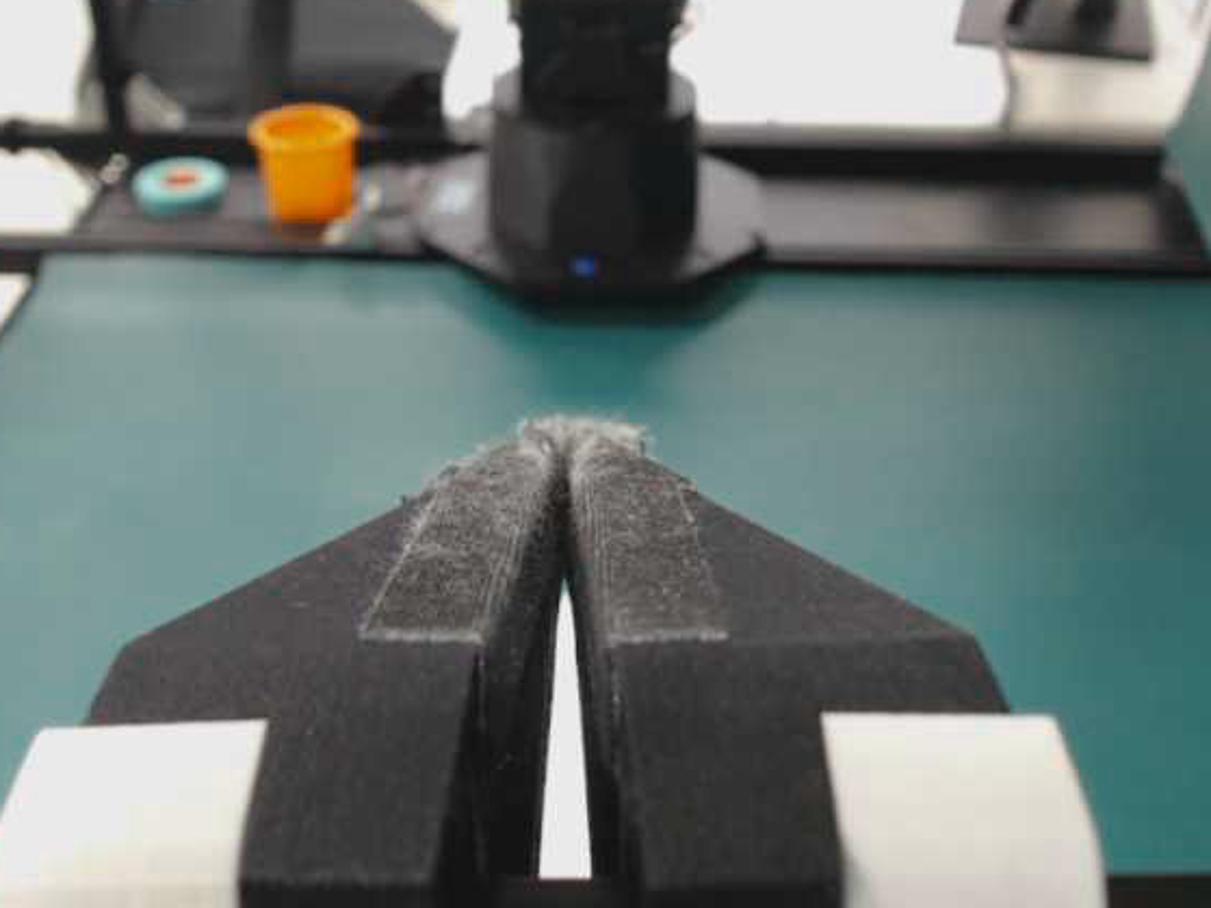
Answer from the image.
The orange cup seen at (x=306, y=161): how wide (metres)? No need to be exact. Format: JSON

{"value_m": 0.05}

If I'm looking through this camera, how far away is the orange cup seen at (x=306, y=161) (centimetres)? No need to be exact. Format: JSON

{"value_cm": 77}

